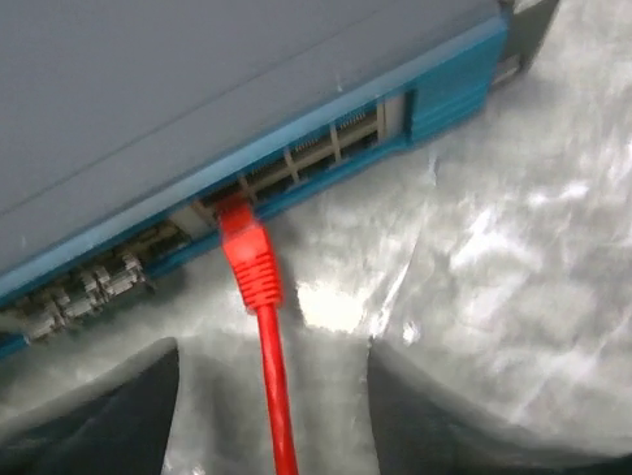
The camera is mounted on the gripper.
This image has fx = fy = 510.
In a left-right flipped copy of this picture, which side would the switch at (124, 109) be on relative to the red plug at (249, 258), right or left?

Right

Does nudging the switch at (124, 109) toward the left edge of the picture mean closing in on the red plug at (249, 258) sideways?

No

